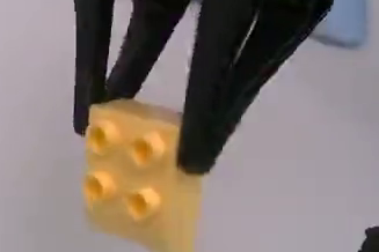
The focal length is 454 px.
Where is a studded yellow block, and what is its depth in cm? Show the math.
Position in the image: (139, 176)
Endpoints: (137, 243), (148, 104)
Size in the image = sqrt((148 - 137)^2 + (243 - 104)^2) = 139 px
Actual size ≈ 4.2 cm
Depth = focal length * actual size / size in the image = 454 * 4.2 / 139 = 13.7 cm
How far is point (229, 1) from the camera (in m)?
0.116
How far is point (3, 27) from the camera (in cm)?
46.1
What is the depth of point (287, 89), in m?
0.461
